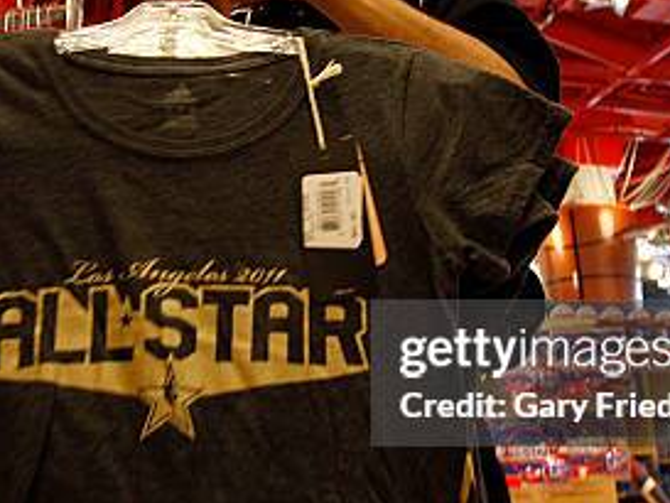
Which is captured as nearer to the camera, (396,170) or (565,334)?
(396,170)

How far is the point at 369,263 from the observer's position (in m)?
0.93

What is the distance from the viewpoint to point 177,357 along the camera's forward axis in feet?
2.85

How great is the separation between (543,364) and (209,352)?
0.90 m

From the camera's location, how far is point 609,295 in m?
4.99

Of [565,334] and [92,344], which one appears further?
[565,334]

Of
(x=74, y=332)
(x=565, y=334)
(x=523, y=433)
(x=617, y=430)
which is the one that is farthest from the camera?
(x=523, y=433)

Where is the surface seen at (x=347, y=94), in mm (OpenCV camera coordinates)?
(12, -179, 999)

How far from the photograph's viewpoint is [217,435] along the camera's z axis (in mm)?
847

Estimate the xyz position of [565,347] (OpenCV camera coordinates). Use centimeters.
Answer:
(40, 17, 162)

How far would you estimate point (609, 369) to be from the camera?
182cm

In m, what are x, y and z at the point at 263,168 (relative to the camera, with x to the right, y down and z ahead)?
(-0.08, -0.09, 0.95)

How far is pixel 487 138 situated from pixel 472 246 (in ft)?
0.43

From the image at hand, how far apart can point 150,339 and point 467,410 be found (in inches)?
13.5

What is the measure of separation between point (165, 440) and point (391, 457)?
219 millimetres

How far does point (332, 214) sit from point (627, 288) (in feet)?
14.4

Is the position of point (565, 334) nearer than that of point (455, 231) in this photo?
No

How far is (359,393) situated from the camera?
89cm

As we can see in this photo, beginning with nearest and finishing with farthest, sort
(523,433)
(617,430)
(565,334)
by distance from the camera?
(565,334), (617,430), (523,433)

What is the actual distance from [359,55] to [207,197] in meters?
0.26

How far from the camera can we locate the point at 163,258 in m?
0.90

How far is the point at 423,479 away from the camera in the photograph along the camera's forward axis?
880mm

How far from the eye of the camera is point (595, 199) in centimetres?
571
